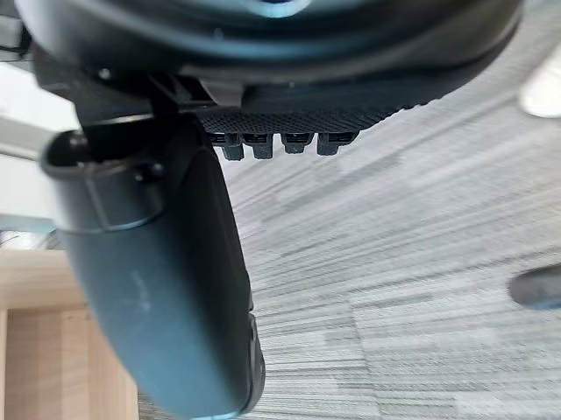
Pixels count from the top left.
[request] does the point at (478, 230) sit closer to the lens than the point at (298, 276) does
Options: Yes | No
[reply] Yes
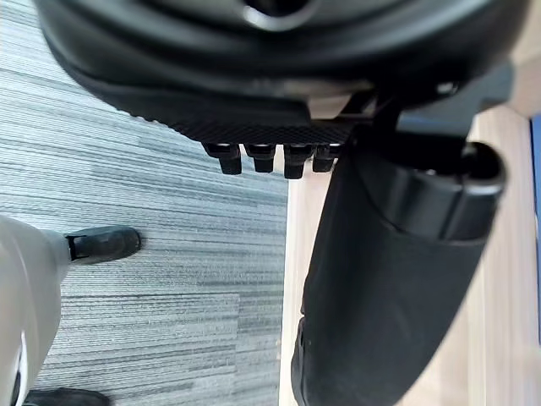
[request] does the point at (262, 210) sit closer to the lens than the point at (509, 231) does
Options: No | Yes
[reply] No
